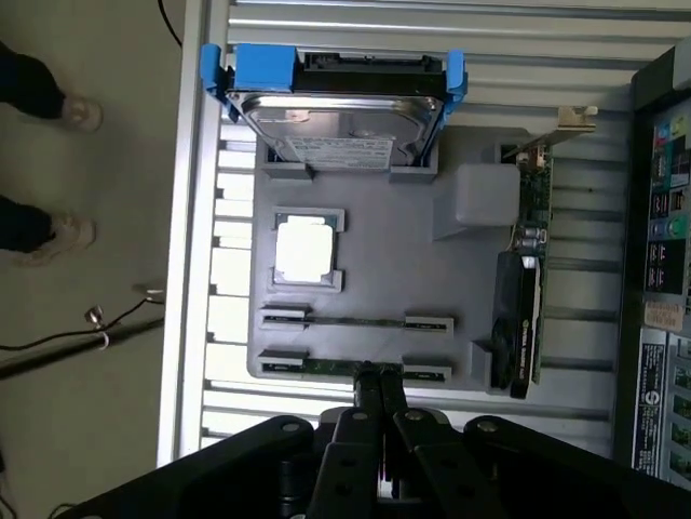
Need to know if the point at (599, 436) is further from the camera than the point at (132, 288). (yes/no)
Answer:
No
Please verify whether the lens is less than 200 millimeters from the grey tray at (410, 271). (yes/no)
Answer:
No
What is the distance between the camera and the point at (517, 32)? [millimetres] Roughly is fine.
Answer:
336
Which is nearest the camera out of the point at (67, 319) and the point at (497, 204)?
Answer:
point at (497, 204)
